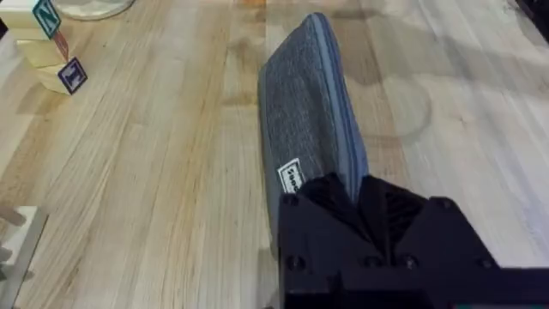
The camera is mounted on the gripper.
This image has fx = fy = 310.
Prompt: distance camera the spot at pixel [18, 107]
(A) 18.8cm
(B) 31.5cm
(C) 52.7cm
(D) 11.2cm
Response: (B) 31.5cm

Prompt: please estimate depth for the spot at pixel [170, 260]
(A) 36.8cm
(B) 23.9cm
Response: (B) 23.9cm

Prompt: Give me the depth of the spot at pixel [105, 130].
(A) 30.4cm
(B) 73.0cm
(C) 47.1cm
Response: (A) 30.4cm

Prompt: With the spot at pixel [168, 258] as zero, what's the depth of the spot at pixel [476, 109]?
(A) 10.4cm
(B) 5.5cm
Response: (A) 10.4cm

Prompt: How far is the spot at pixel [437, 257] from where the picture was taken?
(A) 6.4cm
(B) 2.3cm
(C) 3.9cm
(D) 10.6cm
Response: (D) 10.6cm

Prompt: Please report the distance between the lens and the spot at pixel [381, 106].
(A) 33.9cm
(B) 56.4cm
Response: (A) 33.9cm

